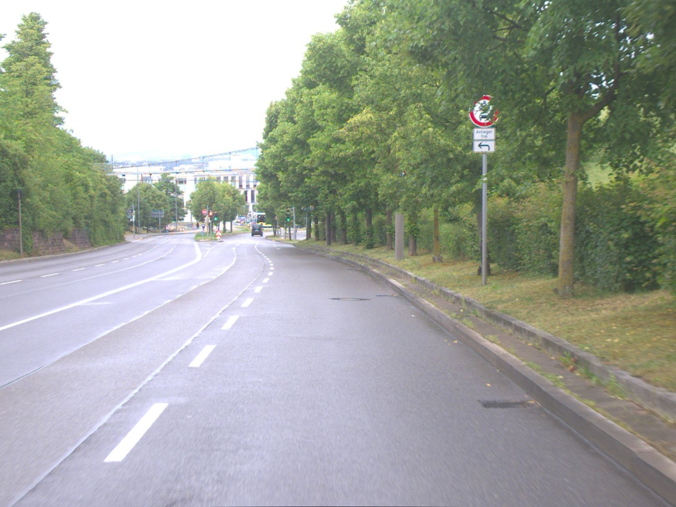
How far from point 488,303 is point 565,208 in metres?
4.00

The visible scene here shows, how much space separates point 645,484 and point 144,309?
16.9m

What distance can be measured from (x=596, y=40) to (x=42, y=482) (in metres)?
13.9

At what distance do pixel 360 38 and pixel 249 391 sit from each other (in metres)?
36.7

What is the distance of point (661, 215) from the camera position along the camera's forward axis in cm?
1929

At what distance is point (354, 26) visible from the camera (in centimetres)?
5938

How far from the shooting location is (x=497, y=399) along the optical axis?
512 inches

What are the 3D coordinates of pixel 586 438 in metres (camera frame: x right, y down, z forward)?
(1.79, 1.33, 10.45)

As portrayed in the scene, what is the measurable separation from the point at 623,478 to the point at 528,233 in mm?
20603

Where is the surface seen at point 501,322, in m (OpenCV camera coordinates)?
(2.26, 0.94, 20.09)

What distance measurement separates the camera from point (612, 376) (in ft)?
41.1

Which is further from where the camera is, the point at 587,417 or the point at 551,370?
the point at 551,370

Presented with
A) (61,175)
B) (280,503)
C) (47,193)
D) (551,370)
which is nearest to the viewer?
(280,503)

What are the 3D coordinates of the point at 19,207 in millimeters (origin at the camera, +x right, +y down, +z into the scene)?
(-13489, -1937, 61094)

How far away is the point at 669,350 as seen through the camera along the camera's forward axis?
12862 mm

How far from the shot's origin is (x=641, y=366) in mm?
12015

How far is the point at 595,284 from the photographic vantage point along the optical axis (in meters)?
21.9

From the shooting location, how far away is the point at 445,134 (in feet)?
91.4

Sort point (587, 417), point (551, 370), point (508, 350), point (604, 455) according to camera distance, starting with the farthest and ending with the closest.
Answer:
point (508, 350)
point (551, 370)
point (587, 417)
point (604, 455)

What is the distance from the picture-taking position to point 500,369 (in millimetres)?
15423

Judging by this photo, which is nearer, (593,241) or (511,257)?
(593,241)

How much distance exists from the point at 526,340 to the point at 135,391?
563 centimetres

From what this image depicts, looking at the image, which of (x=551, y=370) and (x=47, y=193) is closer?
(x=551, y=370)
